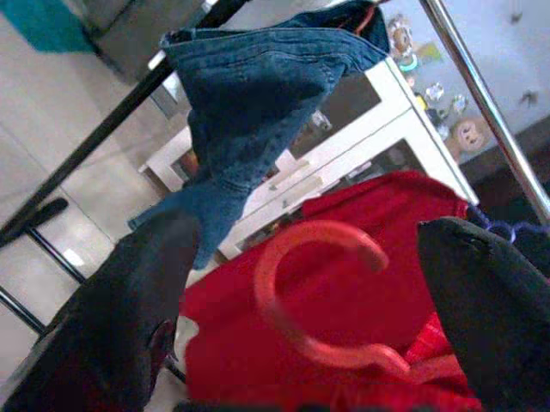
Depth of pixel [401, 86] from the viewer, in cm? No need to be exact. 98
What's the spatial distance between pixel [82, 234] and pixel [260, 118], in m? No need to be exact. 0.69
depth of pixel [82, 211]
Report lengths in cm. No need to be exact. 92
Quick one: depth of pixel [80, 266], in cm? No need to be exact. 84
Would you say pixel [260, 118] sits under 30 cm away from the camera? no
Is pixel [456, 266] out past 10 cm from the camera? no
